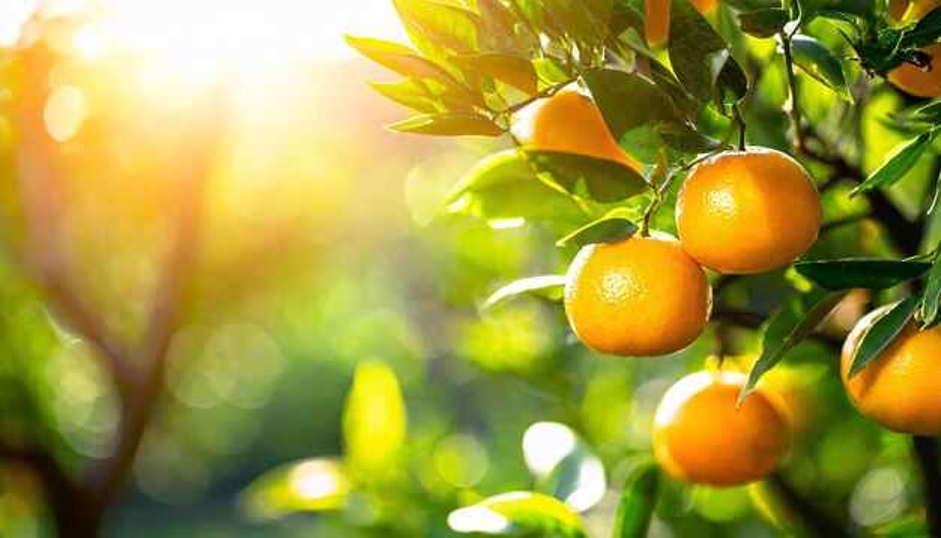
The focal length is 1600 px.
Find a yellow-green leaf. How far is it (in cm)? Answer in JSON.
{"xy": [450, 125], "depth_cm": 70.9}
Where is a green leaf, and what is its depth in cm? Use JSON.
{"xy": [508, 193], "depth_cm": 89.5}
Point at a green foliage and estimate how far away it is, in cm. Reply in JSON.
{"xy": [862, 272], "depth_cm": 70.7}
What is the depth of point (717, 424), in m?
0.895
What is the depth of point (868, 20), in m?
0.691
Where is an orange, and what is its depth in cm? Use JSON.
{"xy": [747, 211], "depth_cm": 68.0}
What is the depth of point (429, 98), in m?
0.736
